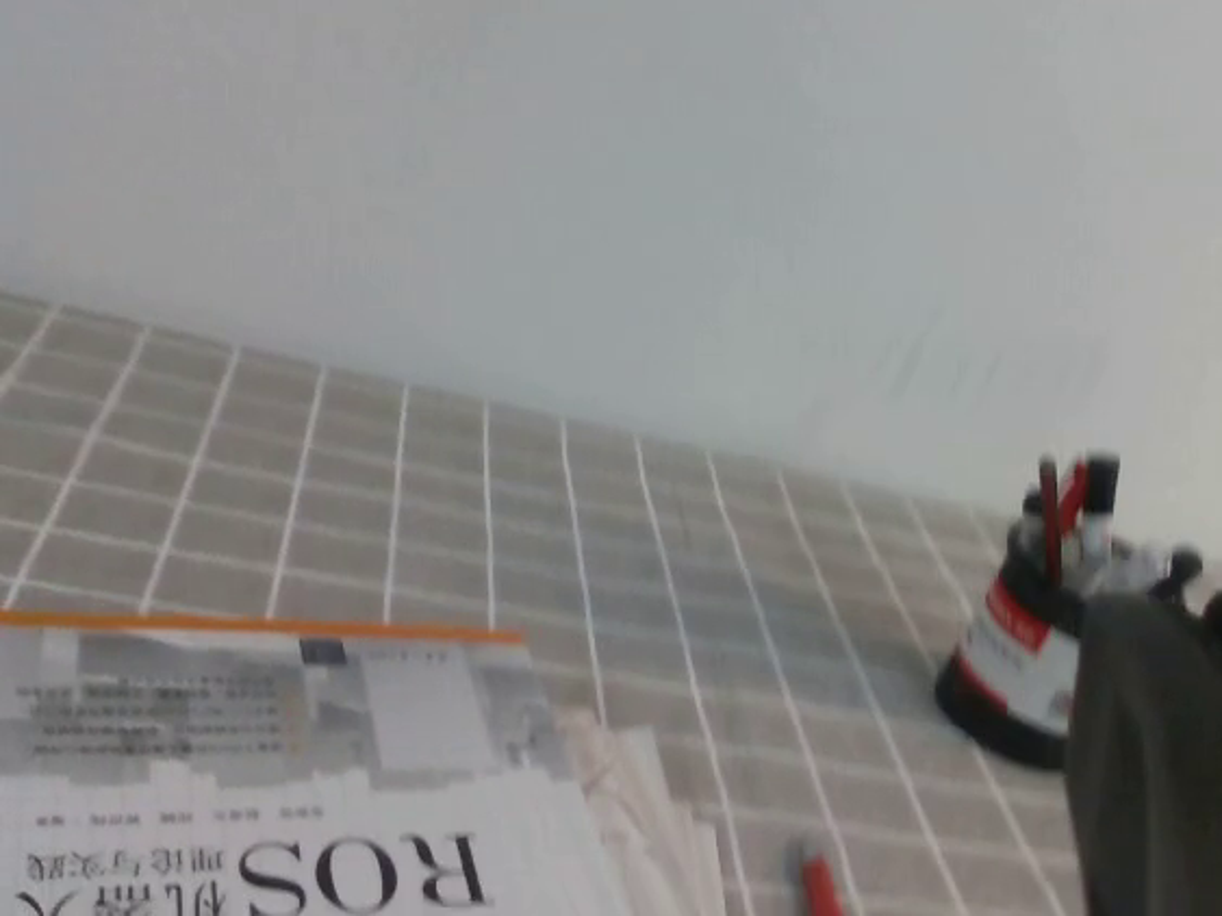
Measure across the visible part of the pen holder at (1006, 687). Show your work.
Physical span ≈ 8.7 cm
Edges: (987, 748), (1065, 588)
Apparent span = sqrt((1065 - 987)^2 + (748 - 588)^2) = 178 px
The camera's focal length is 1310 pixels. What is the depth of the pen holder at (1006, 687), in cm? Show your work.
Distance = focal length * physical span / apparent span = 1310 * 8.7 / 178 = 64.0 cm
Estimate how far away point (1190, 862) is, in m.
0.07
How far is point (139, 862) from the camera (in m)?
0.36
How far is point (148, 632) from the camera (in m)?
0.44
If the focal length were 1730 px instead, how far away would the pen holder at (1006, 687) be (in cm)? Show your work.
Distance = focal length * physical span / apparent span = 1730 * 8.7 / 178 = 84.6 cm
